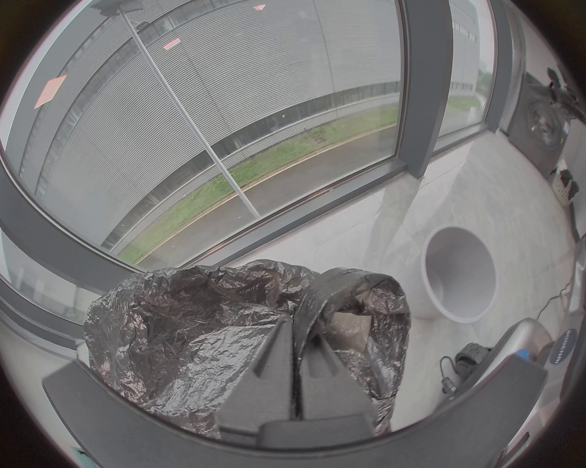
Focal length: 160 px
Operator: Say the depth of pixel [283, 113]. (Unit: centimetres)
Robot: 39.0 centimetres
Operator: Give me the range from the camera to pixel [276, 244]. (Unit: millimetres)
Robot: 654 millimetres
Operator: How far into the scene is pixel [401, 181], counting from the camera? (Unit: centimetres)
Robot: 64.5 centimetres
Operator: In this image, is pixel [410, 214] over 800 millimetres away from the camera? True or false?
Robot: false
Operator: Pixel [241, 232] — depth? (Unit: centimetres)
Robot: 65.9 centimetres
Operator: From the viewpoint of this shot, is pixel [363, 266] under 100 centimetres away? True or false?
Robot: true
